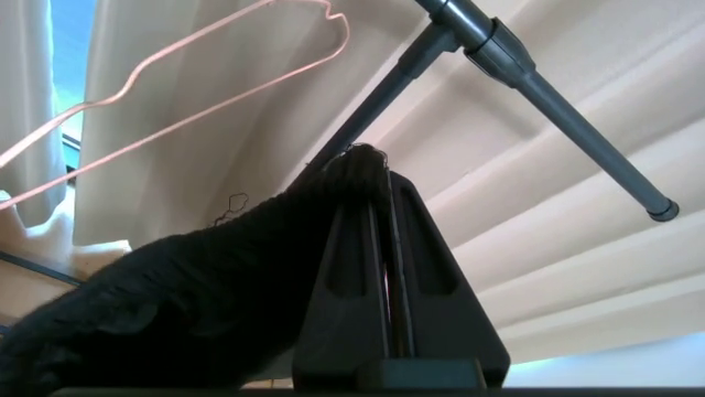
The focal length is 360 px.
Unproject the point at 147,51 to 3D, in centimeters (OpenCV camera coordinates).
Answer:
(-33.0, -24.1, 57.9)

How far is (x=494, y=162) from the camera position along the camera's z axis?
606 millimetres

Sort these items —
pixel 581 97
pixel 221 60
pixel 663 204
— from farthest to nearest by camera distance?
pixel 221 60 → pixel 581 97 → pixel 663 204

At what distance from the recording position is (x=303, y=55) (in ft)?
1.861

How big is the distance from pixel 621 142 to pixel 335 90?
44.3 cm

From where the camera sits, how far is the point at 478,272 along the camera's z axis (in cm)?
87.3

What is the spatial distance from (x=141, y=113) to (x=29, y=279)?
0.683m

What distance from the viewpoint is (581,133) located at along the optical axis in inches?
12.48

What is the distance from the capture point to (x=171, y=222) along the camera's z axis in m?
0.947

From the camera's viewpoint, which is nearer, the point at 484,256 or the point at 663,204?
the point at 663,204

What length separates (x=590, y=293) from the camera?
2.793 feet

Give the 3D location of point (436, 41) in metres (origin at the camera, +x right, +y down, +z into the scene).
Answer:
(0.067, -0.123, 0.279)

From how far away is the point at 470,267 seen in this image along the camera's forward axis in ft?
2.816

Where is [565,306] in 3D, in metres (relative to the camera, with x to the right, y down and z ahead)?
(0.548, 0.269, 0.912)

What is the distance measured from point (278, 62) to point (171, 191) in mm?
448

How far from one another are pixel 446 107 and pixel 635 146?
0.930ft

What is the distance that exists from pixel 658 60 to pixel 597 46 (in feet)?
0.248

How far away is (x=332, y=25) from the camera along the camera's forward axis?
0.521 meters

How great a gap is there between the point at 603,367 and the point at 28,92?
150.8 centimetres

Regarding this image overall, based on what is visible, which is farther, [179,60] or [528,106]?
[179,60]

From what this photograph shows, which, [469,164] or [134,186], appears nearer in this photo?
[469,164]

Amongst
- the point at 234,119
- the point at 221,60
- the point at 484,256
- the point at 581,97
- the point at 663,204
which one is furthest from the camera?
the point at 484,256

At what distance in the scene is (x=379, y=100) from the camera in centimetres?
33.1
